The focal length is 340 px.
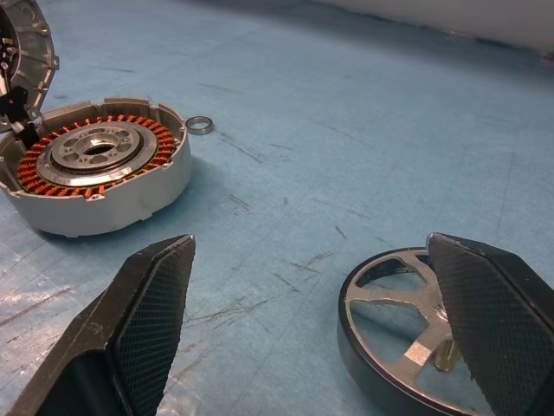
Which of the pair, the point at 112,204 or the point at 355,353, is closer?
the point at 355,353

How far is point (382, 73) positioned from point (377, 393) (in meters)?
0.31

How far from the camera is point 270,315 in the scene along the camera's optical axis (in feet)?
0.49

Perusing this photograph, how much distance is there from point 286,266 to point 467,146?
0.17 m

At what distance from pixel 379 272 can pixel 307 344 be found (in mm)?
48

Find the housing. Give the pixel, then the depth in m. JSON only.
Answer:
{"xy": [96, 165], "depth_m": 0.175}

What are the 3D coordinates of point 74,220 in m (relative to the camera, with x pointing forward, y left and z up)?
(0.163, 0.096, -0.005)

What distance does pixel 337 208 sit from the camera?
0.20 metres

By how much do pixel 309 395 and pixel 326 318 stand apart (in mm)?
32

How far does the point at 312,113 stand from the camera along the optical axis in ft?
0.91

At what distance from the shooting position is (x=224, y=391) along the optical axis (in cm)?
12.7

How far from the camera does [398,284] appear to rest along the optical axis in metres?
0.16

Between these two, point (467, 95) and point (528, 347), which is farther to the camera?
point (467, 95)

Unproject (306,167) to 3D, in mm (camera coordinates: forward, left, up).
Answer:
(226, -21, 28)

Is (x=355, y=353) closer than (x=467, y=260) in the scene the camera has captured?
No

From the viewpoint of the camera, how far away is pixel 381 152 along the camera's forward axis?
0.24m

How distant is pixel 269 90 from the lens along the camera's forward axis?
305 millimetres

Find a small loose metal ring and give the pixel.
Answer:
(201, 125)

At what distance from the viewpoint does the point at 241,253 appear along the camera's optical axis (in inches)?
6.92

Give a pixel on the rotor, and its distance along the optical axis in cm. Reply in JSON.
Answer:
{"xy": [408, 329], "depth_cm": 14.5}
